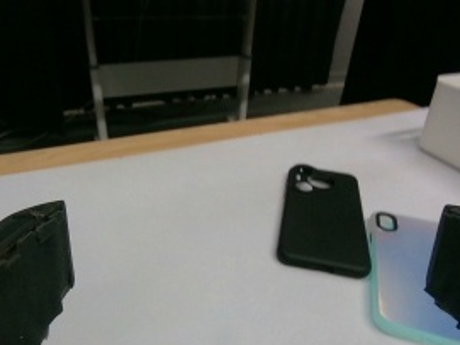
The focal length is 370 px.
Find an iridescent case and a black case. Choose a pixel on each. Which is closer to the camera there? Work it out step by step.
Iridescent case: pixel (411, 284), depth ≈ 29.1 cm
Black case: pixel (323, 221), depth ≈ 34.3 cm
Compare the depths: 29.1 < 34.3
Closer: iridescent case
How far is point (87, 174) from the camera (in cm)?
41.0
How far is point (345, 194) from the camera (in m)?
0.384
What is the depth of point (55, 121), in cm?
165.9
